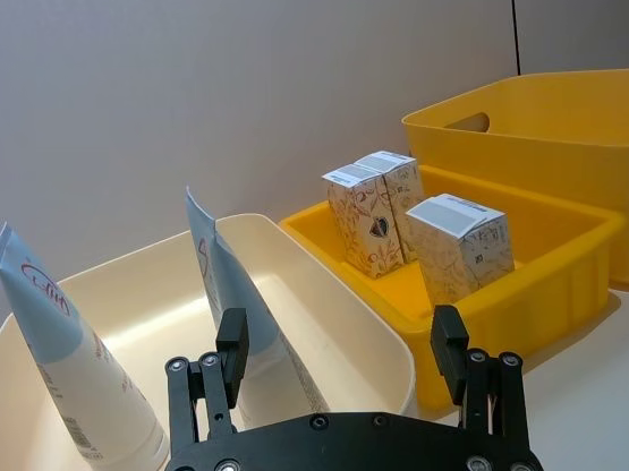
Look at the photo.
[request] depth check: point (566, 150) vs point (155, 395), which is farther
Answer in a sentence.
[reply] Point (155, 395), it's more distant.
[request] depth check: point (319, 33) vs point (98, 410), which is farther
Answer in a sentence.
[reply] Point (319, 33), it's more distant.
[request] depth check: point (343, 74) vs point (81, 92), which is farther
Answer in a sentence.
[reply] Point (343, 74), it's more distant.
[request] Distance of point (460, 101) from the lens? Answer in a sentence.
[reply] Its depth is about 54.1 centimetres.
